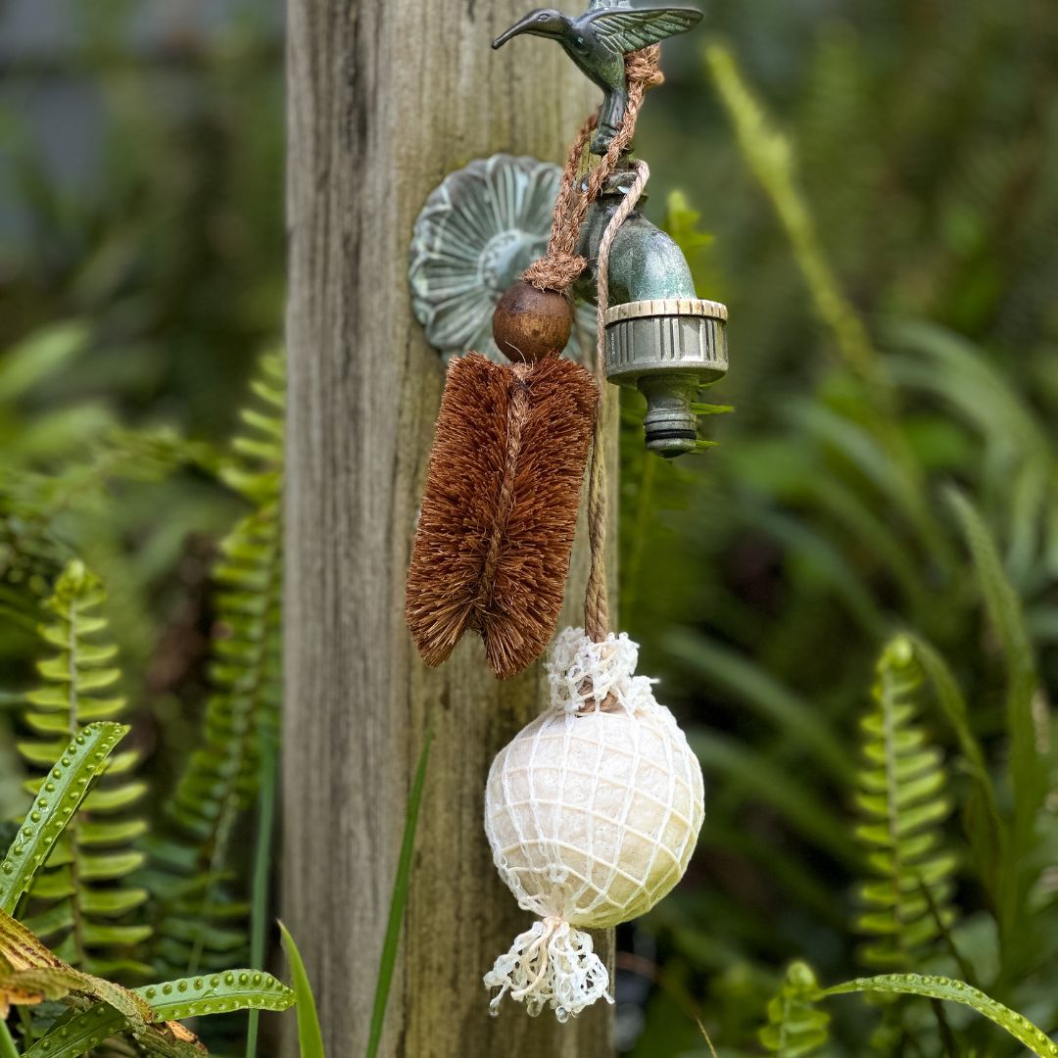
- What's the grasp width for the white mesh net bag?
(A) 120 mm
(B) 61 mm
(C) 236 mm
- B
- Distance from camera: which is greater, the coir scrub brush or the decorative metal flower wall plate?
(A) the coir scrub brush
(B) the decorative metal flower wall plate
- B
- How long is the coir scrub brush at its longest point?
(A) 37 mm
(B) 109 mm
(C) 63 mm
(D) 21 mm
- B
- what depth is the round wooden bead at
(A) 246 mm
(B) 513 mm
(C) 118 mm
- B
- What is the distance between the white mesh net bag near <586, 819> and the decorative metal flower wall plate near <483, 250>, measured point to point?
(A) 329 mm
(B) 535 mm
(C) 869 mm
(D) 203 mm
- D
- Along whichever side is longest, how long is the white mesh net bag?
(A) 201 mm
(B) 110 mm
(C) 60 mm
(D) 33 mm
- B
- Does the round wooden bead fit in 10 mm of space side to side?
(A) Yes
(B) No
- B
